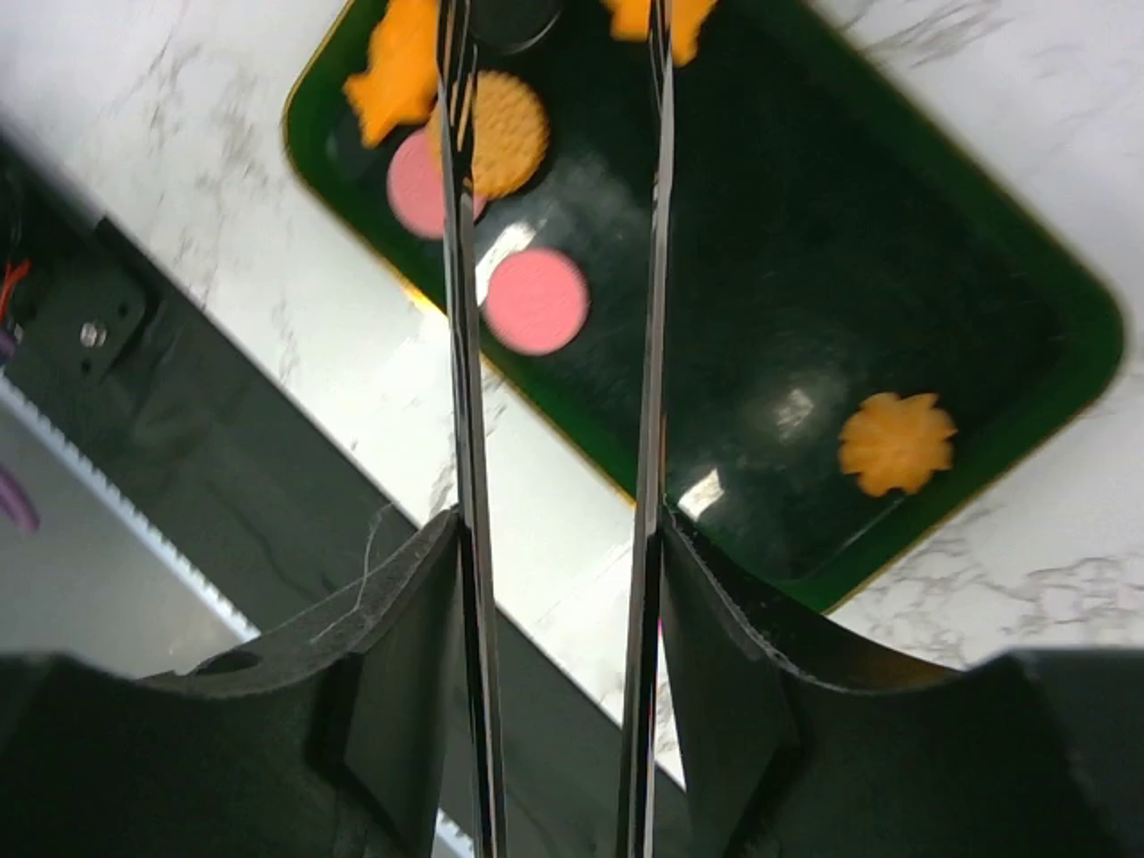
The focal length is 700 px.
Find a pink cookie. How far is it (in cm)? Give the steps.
Pixel: (538, 294)
Endpoints: (499, 338), (572, 265)
Apparent span = sqrt((572 - 499)**2 + (338 - 265)**2) = 103 px
Actual span ~ 4.5 cm
Depth = focal length * actual span / apparent span = 700 * 4.5 / 103 = 30.6 cm
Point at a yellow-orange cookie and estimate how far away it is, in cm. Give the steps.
Pixel: (510, 126)
Endpoints: (508, 194), (512, 76)
Apparent span = sqrt((512 - 508)**2 + (194 - 76)**2) = 118 px
Actual span ~ 4.6 cm
Depth = focal length * actual span / apparent span = 700 * 4.6 / 118 = 27.3 cm
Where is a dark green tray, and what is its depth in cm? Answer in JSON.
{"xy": [851, 263], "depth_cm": 27.6}
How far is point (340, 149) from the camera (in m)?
0.311
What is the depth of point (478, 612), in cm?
13.4
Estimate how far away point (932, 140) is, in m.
0.249
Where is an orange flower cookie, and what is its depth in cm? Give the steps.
Pixel: (896, 442)
Endpoints: (898, 397), (898, 487)
Apparent span = 487 - 397 = 90 px
Actual span ~ 3.6 cm
Depth = focal length * actual span / apparent span = 700 * 3.6 / 90 = 28.0 cm
